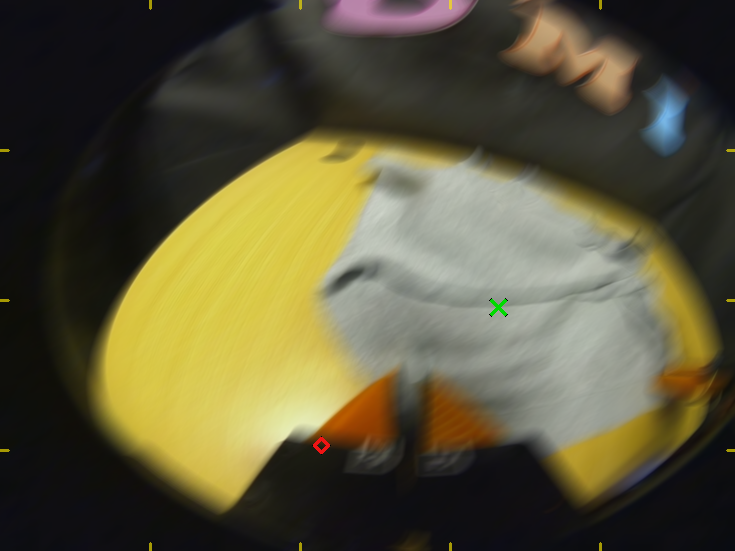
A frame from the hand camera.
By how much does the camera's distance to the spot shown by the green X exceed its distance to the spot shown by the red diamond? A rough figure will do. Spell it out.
one hundred seven millimetres
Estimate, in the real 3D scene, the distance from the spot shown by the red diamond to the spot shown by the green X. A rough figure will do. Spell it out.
one hundred sixty-eight millimetres
